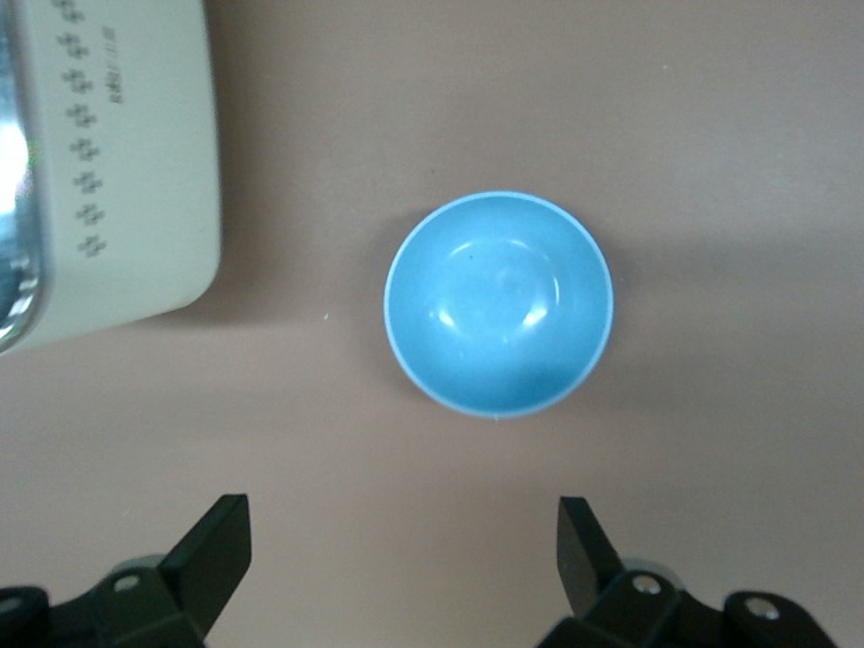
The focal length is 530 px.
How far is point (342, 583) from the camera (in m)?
0.408
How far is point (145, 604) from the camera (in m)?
0.101
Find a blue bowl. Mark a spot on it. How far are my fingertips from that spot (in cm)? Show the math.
Where the fingertips would meet: at (403, 527), depth ≈ 16.4 cm
Blue bowl: at (500, 289), depth ≈ 34.7 cm
Ahead = object depth - fingertip depth = 34.7 - 16.4 = 18.3 cm
Right of the fingertips ≈ 5.3 cm
Down from the fingertips ≈ -8.9 cm
Total distance = √(ahead² + right² + down²) = √(18.3² + 5.3² + (-8.9)²) = 21.0 cm
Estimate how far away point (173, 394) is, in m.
0.386
